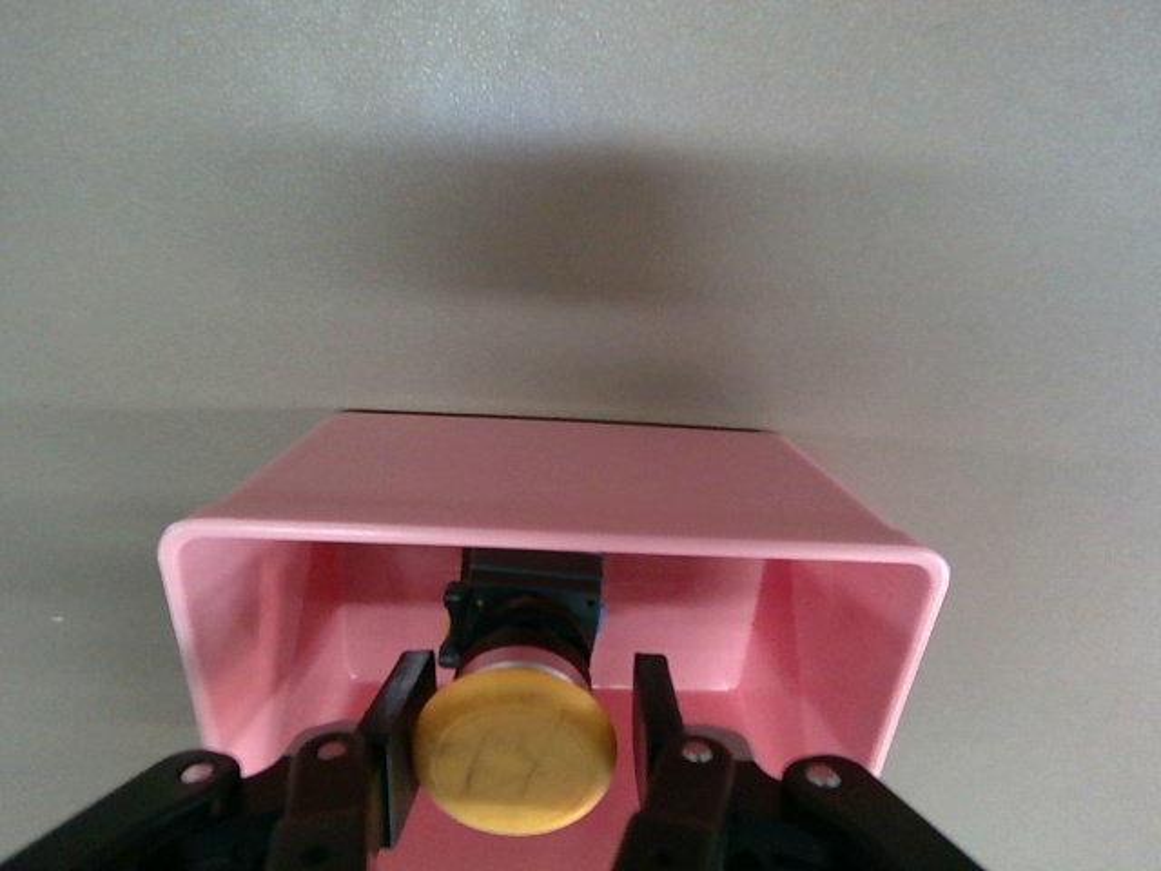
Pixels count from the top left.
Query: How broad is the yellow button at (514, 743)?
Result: The width of the yellow button at (514, 743) is 3.7 cm.
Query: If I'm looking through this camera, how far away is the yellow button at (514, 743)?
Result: The distance between the lens and the yellow button at (514, 743) is 12.6 cm.
